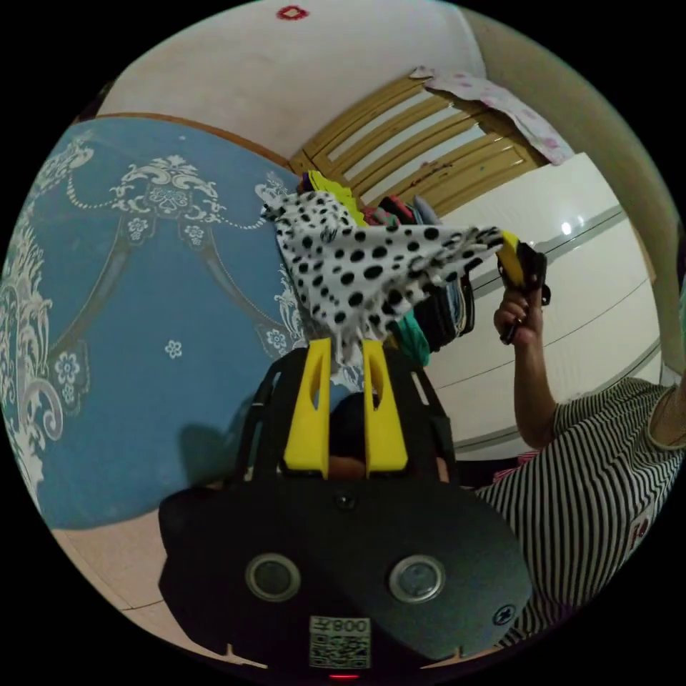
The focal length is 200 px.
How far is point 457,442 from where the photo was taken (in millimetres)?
1436

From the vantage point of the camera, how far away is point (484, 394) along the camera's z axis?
1.270 meters

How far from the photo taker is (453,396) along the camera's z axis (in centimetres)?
140.2

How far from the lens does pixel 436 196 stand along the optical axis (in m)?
1.195

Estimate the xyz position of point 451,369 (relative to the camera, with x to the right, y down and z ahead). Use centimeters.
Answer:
(78.7, 14.8, 137.8)

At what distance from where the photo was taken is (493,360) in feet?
3.919

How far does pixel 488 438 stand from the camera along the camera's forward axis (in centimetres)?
128.5

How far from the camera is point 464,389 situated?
1.347m

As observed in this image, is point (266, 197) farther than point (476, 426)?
No

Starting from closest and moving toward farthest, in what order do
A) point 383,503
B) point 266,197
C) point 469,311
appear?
point 383,503 < point 266,197 < point 469,311

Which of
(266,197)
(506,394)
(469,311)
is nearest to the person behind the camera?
(266,197)

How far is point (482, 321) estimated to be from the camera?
119.3 cm

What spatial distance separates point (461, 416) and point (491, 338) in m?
0.653

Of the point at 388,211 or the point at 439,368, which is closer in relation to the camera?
the point at 388,211

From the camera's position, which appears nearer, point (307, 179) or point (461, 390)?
point (307, 179)

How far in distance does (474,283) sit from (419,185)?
920 mm

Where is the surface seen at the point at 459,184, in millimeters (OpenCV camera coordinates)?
(864, -1253, 1073)

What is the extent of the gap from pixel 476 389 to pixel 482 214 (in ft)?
4.180

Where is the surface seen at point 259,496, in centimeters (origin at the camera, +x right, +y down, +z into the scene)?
(-2.5, 4.3, 4.6)

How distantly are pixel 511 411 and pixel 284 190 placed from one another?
1.895m

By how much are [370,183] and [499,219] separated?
3.769 ft

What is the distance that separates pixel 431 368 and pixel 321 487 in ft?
5.129

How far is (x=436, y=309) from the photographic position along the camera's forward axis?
2.857ft
